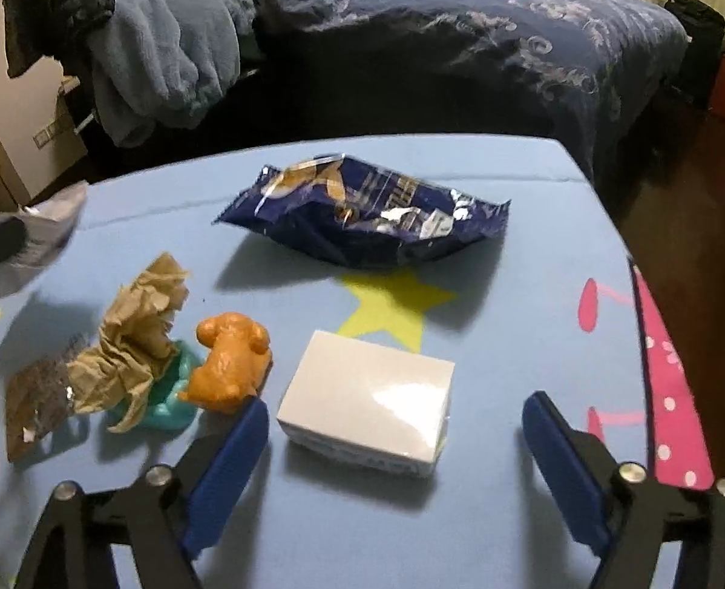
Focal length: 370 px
[INFO] which farther the spot at (387, 173) vs the spot at (353, 382): the spot at (387, 173)
[INFO] which farther the spot at (554, 72) vs the spot at (626, 292): the spot at (554, 72)
[INFO] which farther the spot at (329, 508) vs the spot at (534, 299): the spot at (534, 299)
[INFO] dist the spot at (626, 292) to the spot at (353, 382): 0.135 m
[INFO] the spot at (308, 490) distance to camera: 0.113 m
[INFO] Distance (the spot at (329, 508), the spot at (387, 173)): 0.158 m
[INFO] dist the spot at (534, 299) to the spot at (308, 490): 0.119 m
